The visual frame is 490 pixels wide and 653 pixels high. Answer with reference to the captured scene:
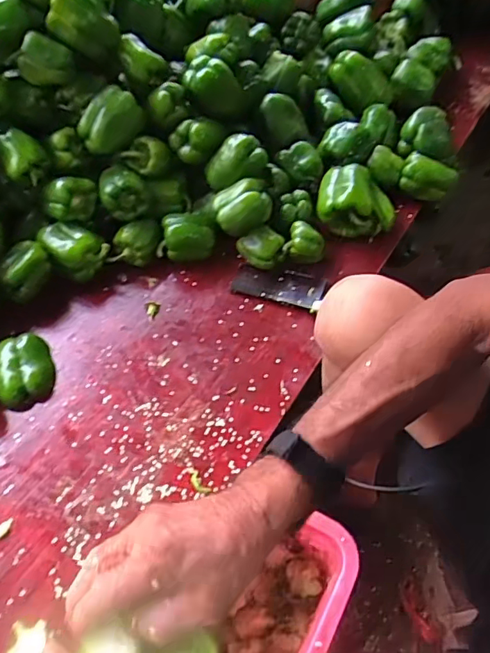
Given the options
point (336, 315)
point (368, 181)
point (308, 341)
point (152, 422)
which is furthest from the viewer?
point (368, 181)

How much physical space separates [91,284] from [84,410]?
0.690 ft

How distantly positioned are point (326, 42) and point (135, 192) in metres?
0.602

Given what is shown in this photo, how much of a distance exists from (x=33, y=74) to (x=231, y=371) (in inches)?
18.76

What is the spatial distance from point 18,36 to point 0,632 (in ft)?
2.322

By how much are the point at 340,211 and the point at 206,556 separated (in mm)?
573

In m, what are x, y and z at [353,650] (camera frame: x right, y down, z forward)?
(0.155, 0.462, 0.722)

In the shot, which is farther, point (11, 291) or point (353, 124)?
point (353, 124)

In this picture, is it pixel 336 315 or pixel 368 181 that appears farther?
pixel 368 181

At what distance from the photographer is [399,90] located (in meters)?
1.014

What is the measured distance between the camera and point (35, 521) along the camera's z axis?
0.565 m

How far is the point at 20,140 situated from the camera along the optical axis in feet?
2.240

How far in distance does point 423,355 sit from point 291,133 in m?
0.585

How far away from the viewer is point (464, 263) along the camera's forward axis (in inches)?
48.07

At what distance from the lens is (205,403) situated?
2.105ft

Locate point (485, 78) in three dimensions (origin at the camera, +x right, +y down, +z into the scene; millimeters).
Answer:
(543, -561, 1146)

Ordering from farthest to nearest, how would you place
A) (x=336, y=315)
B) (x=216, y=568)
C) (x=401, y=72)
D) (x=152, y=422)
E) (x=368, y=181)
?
(x=401, y=72)
(x=368, y=181)
(x=152, y=422)
(x=336, y=315)
(x=216, y=568)

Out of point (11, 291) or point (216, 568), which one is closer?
point (216, 568)

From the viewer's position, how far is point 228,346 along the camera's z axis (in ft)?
2.280

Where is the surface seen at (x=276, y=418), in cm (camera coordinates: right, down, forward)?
(3.9, 11.5, 63.3)

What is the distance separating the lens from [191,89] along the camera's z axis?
0.748m

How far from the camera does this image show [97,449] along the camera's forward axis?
609 millimetres

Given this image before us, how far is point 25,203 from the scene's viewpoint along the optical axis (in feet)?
2.473
